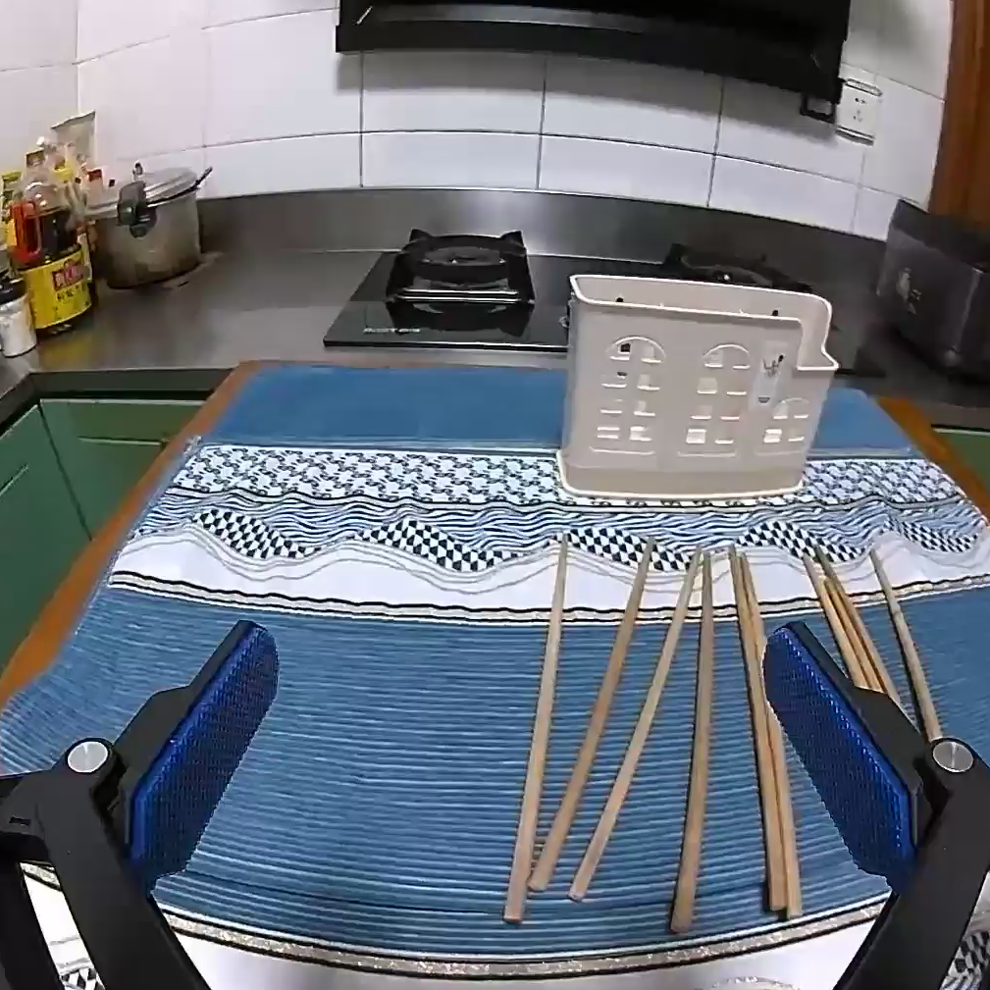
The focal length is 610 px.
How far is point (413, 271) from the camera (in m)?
0.82
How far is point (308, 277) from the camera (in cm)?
92.5
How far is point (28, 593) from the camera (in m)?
0.63
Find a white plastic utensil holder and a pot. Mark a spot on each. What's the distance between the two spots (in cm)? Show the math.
White plastic utensil holder: pixel (698, 402), depth ≈ 38.9 cm
Pot: pixel (148, 226), depth ≈ 79.7 cm
Difference in the image plane ≈ 79.8 cm
Depth difference = 79.7 − 38.9 = 40.8 cm
Total distance = √(difference in the image plane² + depth difference²) = √(79.8² + 40.8²) = 89.6 cm
